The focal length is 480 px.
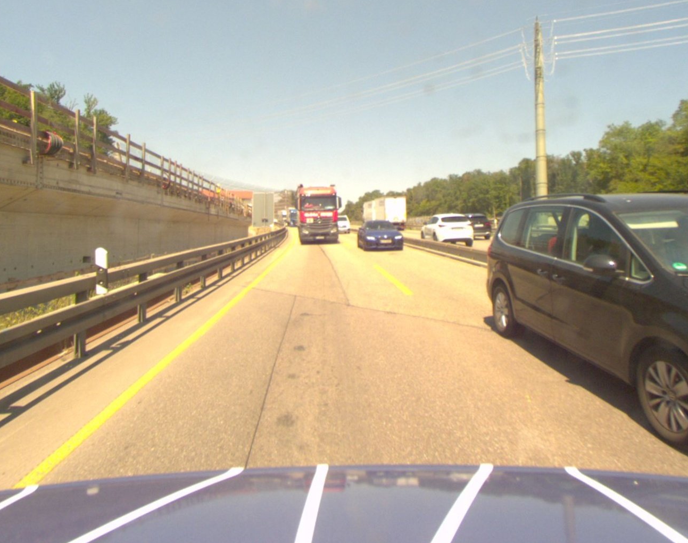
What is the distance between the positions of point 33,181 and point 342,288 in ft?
25.6

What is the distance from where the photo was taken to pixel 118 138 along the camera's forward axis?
1542 cm

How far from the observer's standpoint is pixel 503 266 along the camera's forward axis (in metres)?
6.04

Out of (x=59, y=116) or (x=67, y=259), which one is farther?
(x=67, y=259)

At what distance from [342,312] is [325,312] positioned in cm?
32

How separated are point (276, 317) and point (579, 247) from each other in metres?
5.05

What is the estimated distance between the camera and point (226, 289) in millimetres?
12087

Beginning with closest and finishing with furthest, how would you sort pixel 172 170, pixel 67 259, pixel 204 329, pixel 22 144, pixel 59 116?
pixel 204 329 → pixel 22 144 → pixel 59 116 → pixel 67 259 → pixel 172 170

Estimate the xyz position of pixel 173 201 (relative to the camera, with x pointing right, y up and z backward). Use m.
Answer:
(-8.35, 3.44, -22.97)

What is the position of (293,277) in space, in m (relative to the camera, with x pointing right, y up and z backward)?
(-1.52, -0.14, -13.97)

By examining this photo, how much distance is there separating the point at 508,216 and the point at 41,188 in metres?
10.9

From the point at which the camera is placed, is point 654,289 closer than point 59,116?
Yes

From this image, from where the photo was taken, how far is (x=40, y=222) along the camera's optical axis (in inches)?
518

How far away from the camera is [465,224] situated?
22019mm

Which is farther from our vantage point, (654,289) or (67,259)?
(67,259)

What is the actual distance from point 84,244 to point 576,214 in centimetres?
1545

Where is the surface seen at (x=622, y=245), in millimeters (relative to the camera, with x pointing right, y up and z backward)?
(3023, 303, -5439)

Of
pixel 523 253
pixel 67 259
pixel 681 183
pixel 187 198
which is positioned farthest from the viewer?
pixel 681 183

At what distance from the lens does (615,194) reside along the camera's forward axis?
7816cm

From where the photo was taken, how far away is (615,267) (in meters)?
5.39

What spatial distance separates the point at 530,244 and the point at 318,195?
83.2ft

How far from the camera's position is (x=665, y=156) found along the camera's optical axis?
7797cm

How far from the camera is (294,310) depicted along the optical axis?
914 cm
